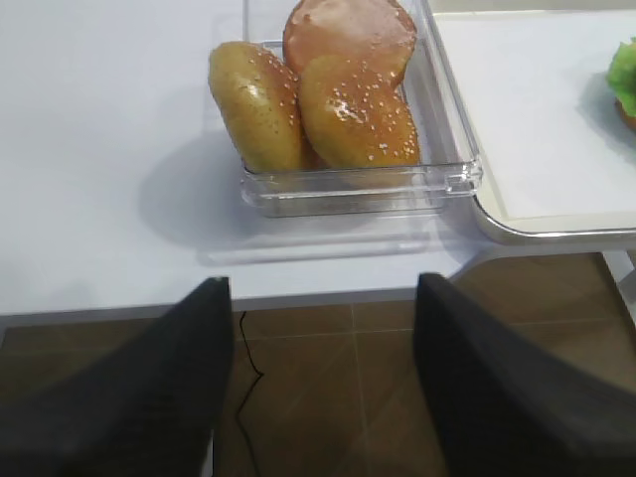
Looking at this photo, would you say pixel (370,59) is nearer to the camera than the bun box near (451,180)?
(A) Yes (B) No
B
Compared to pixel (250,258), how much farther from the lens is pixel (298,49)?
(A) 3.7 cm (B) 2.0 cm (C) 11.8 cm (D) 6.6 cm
D
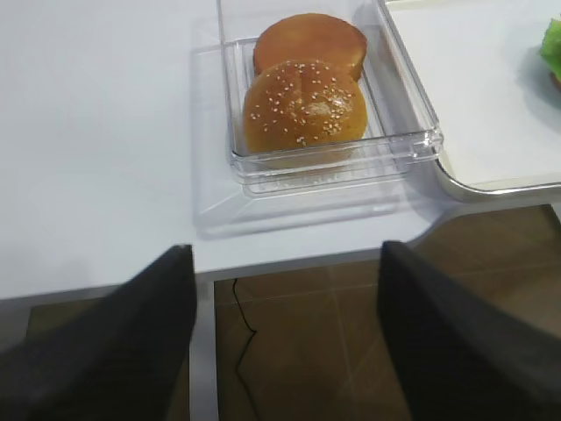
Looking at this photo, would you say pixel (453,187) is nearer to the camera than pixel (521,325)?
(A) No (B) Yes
A
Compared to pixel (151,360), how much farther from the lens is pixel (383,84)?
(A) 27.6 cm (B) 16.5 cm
A
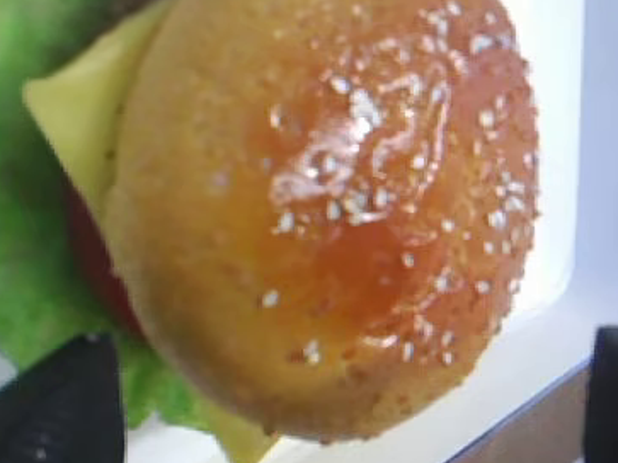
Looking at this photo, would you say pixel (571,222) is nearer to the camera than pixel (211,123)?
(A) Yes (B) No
B
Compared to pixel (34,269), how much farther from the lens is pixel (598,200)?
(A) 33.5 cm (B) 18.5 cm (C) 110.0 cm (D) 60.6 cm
B
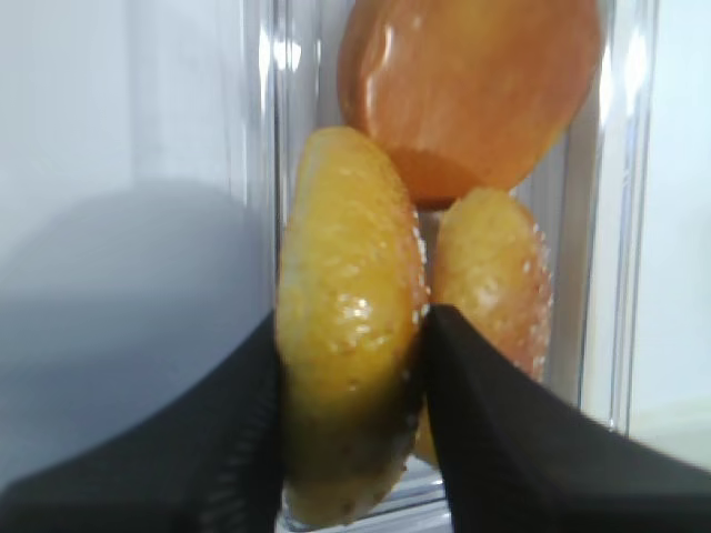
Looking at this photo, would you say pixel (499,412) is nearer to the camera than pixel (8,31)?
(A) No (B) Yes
B
